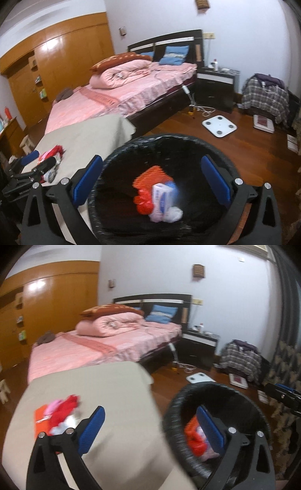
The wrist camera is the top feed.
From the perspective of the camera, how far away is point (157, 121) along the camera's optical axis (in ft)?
4.19

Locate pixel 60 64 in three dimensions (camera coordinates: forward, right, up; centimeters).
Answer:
(222.6, -236.2, 153.6)

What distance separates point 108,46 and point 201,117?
331.2 centimetres

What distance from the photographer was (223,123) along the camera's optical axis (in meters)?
1.07

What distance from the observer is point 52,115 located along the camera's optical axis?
3.425 feet

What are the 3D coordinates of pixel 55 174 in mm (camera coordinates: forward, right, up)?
(298, -336, -183)

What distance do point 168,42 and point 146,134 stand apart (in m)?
1.55

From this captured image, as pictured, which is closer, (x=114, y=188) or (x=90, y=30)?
(x=114, y=188)

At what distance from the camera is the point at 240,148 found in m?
0.78

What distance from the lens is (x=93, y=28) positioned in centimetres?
237.6

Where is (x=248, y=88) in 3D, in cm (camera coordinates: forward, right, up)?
(92.7, 105.4, 37.2)

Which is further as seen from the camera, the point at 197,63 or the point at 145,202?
the point at 197,63

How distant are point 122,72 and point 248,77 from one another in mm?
1557

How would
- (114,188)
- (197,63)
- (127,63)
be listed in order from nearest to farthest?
(114,188) < (127,63) < (197,63)

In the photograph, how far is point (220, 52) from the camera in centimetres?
119.7

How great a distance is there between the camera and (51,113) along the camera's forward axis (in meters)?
1.12

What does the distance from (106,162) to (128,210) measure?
0.14m

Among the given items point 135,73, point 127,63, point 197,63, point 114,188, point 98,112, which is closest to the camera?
point 114,188

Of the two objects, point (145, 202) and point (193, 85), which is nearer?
point (145, 202)

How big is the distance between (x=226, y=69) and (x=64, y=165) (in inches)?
64.92

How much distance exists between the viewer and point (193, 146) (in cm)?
30.9

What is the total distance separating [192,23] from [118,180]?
1.96m

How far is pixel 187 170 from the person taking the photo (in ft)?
1.09
